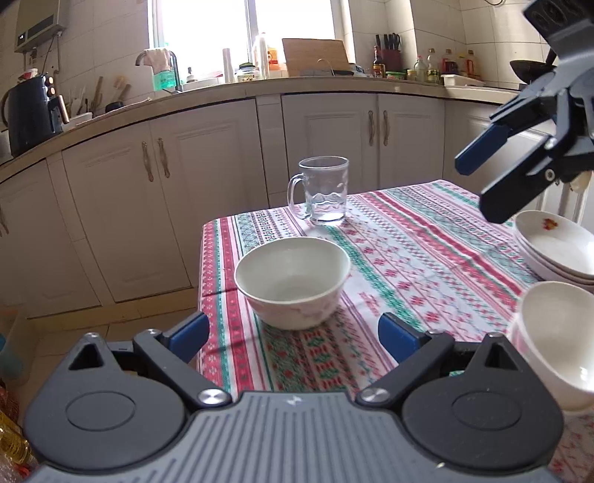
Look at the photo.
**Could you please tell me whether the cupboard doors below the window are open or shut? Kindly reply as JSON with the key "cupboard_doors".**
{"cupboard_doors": "shut"}

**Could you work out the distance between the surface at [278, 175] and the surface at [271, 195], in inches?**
3.1

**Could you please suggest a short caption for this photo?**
Robot grippers at a kitchen table

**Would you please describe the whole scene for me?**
The photo shows a kitchen seen from a robot's gripper, with a table covered by a patterned red, green and white cloth. Bowls, plates and a clear glass mug sit on the table, and another robotic gripper reaches in from the right. Behind it are pale cupboards and a worktop with a kettle, a tap, bottles and a cutting board by a bright window.

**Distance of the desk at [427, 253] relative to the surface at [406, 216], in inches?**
4.9

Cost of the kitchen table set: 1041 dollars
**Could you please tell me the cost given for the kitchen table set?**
1041 dollars

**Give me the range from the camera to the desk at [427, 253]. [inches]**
13.3

